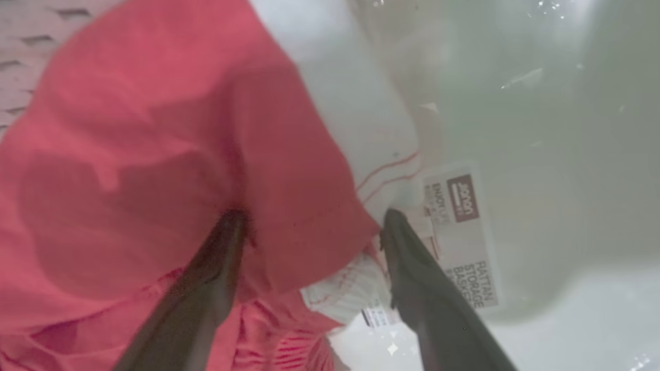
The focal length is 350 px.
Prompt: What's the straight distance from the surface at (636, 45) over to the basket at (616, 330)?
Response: 10.7 cm

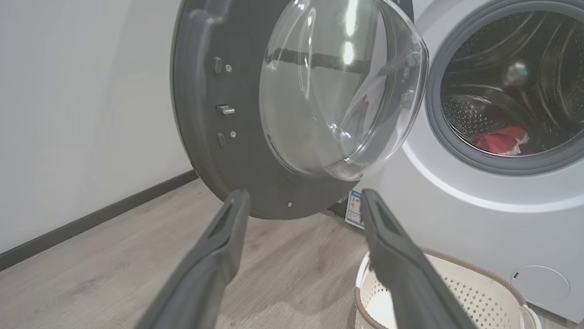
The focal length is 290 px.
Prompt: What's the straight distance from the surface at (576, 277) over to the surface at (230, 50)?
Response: 78.9 cm

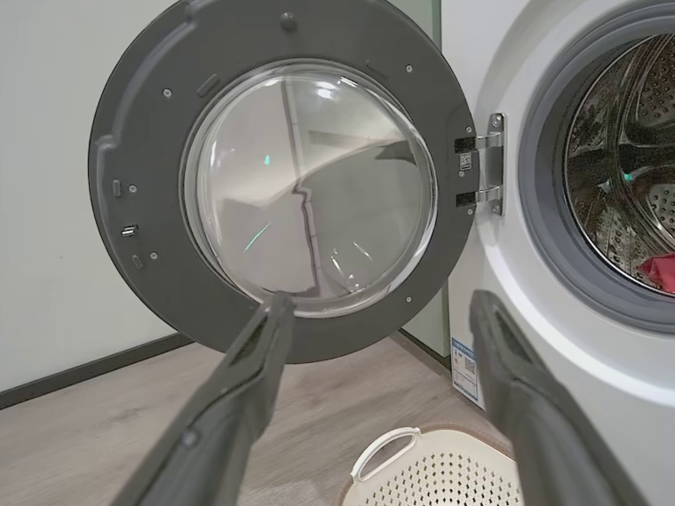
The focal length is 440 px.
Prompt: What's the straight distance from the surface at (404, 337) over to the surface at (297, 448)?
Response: 39.6 cm

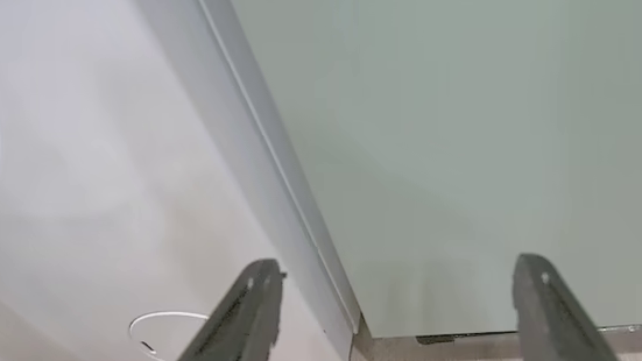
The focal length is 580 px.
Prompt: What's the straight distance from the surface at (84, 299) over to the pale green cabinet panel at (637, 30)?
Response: 41.5 cm

